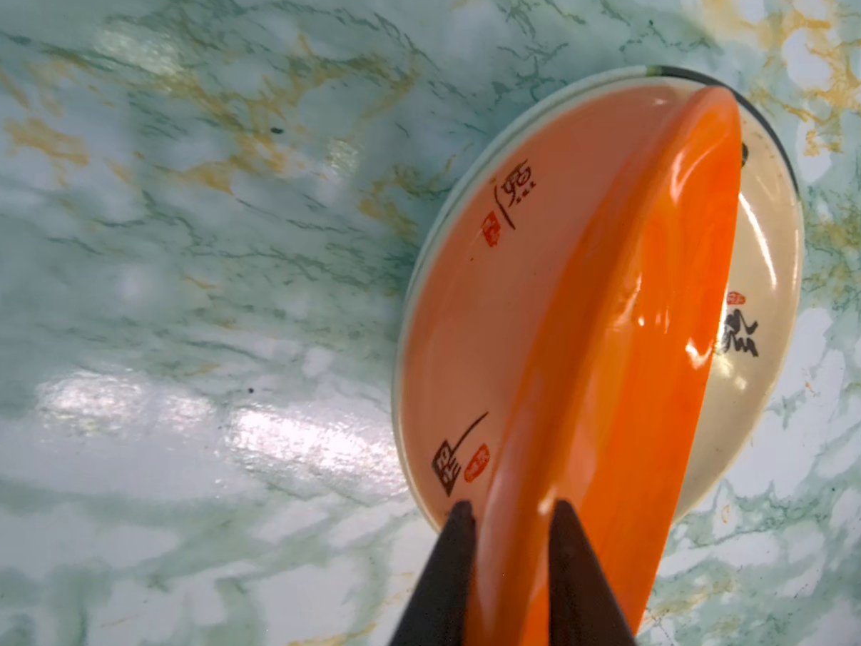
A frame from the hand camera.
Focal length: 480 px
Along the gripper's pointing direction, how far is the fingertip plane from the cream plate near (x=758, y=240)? 3.6 in
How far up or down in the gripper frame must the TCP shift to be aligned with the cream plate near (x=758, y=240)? 0.6 in up
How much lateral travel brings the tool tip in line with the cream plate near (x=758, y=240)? 3.6 in right
